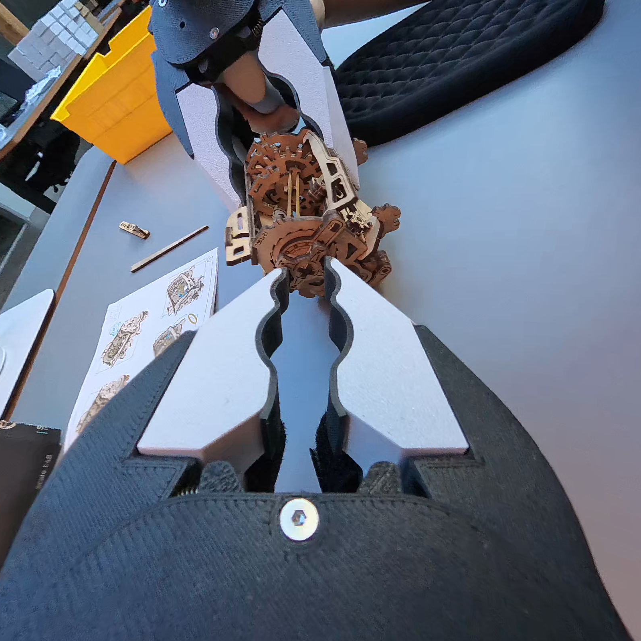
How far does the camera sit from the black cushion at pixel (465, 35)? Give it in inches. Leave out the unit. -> 8.3
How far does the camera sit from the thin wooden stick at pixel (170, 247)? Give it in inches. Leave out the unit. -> 12.2
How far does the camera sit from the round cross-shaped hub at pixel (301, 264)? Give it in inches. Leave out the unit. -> 5.8
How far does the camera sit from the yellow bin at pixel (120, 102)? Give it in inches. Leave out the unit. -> 16.0
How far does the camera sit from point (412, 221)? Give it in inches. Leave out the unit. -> 7.6
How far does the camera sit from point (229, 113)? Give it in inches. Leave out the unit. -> 7.2
